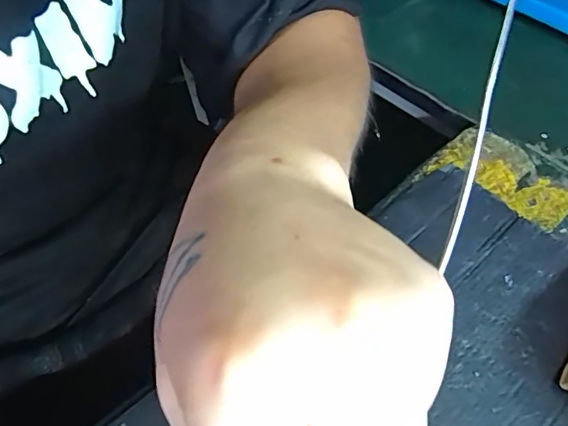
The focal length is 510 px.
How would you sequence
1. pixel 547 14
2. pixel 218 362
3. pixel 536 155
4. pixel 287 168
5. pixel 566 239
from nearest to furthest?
pixel 218 362 → pixel 287 168 → pixel 566 239 → pixel 536 155 → pixel 547 14

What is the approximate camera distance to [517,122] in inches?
15.64

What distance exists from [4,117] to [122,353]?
0.574ft

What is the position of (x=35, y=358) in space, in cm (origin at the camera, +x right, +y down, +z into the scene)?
(-15.5, 9.1, 32.2)

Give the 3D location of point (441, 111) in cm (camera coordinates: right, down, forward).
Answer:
(12.9, -8.3, 41.4)

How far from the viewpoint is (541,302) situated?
28.6 centimetres

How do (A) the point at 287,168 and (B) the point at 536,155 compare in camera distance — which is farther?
(B) the point at 536,155

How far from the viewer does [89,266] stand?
34.7 cm

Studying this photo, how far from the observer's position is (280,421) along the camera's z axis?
0.109 m

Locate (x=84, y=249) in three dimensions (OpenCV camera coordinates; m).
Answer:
(-0.132, 0.025, 0.342)

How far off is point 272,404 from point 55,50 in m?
0.213

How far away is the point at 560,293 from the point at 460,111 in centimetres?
17.3

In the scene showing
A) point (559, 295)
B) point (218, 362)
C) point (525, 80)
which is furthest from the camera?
point (525, 80)

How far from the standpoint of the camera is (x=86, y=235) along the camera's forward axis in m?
0.341

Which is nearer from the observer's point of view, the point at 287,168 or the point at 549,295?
the point at 287,168

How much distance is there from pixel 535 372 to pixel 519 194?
0.130 metres

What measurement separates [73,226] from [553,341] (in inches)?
11.69

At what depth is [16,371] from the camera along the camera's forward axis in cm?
32.5

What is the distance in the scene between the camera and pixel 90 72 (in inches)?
10.64

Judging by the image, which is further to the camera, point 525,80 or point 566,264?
point 525,80

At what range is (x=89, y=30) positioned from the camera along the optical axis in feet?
0.831

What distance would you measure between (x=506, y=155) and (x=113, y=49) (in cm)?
27.2

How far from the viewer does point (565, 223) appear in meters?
0.327
